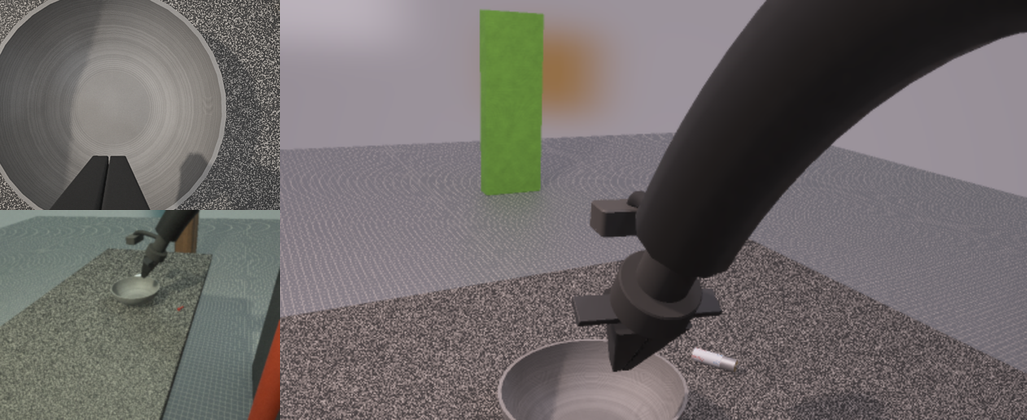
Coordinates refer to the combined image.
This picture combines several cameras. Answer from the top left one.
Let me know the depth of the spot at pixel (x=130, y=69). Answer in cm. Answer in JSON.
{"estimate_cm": 18.8}
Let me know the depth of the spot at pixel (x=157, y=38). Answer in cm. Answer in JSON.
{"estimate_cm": 16.7}
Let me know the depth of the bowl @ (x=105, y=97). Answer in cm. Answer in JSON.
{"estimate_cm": 18.9}
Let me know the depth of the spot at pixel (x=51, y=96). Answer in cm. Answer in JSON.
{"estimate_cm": 18.3}
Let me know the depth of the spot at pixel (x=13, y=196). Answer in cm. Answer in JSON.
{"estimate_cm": 19.5}
